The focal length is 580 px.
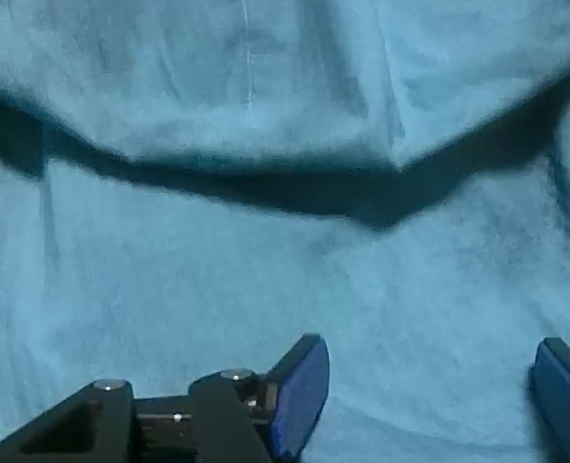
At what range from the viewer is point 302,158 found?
0.182m

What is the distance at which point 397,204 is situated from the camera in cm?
18.9

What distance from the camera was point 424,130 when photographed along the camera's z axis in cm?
17.4

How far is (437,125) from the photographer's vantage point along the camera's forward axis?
173 mm

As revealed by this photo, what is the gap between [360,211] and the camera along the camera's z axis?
0.620 ft

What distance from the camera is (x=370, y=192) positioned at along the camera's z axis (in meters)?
0.190
